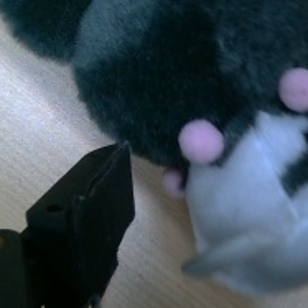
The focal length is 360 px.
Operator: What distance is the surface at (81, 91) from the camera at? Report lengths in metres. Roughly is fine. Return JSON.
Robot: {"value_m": 0.10}
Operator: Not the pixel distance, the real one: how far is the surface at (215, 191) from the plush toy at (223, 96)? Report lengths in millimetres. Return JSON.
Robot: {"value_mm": 23}
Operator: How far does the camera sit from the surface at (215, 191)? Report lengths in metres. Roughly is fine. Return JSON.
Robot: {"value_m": 0.09}
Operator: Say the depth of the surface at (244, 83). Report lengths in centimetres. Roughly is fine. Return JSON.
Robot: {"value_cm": 8}
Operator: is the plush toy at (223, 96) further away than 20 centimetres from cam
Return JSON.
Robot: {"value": false}
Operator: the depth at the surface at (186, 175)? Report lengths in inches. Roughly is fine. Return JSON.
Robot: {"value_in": 4}
